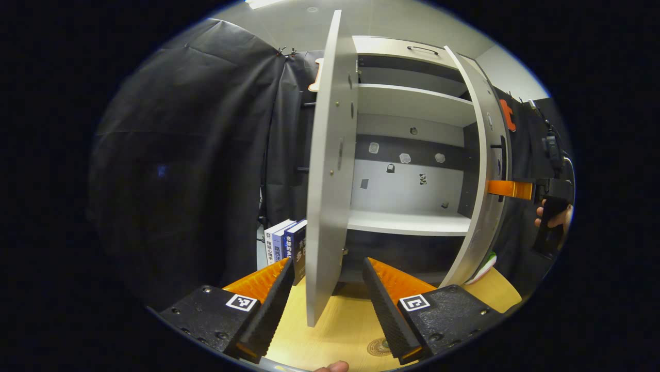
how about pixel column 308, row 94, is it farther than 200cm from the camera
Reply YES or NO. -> NO
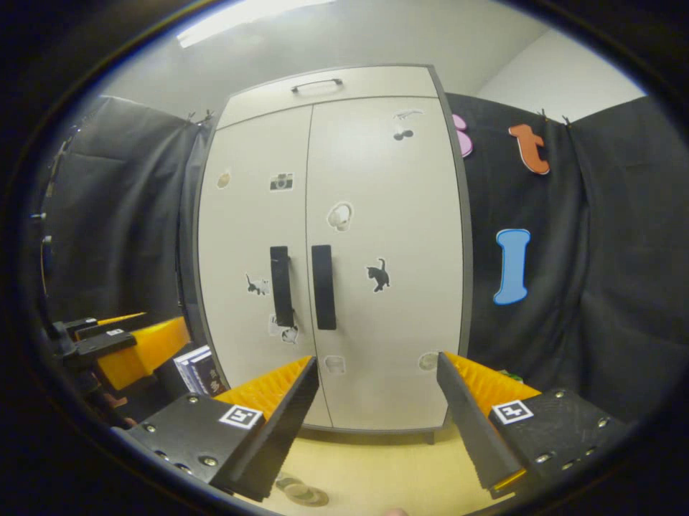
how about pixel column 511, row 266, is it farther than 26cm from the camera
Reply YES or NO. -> YES
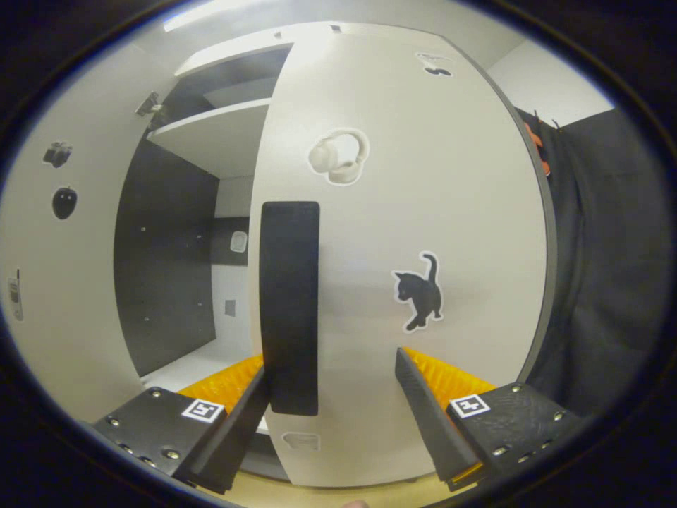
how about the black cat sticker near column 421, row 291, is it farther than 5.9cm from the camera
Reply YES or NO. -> YES
